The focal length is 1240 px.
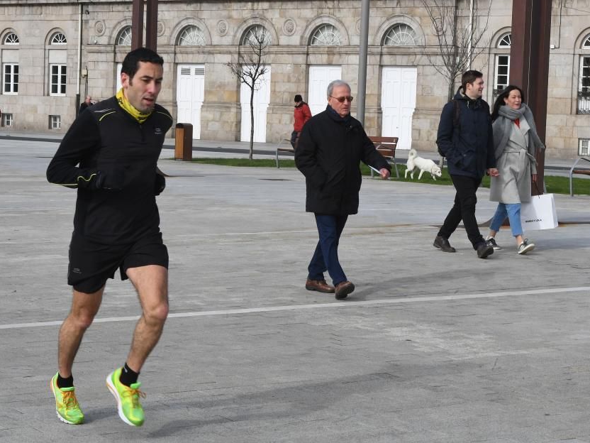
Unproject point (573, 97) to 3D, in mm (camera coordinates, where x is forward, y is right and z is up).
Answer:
(40167, 9010, 4006)

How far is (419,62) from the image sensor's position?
43005 millimetres

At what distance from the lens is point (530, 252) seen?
12.4 meters

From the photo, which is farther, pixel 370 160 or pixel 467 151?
pixel 467 151

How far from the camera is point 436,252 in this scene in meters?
12.2

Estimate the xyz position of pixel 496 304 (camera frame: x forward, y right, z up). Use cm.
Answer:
(915, 148, -61)

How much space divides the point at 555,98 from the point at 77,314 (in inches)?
1433

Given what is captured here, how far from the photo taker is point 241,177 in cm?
2355

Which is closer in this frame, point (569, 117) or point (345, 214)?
point (345, 214)

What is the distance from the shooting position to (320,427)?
18.1 ft

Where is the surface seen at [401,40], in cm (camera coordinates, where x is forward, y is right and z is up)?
(4370, 373, 635)

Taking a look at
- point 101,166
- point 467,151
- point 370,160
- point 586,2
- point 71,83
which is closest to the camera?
point 101,166

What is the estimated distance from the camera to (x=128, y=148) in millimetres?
5588

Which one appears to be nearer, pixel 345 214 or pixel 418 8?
pixel 345 214

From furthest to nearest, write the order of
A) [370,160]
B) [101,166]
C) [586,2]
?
[586,2], [370,160], [101,166]

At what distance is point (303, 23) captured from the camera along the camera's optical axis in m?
45.6

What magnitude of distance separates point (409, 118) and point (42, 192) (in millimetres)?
26928

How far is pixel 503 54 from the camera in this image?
4163cm

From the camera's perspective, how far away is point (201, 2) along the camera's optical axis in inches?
1900

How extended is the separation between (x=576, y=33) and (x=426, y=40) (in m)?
5.35

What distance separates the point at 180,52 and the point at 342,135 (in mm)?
40222

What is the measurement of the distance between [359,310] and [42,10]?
4749 cm

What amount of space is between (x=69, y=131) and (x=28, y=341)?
85.4 inches
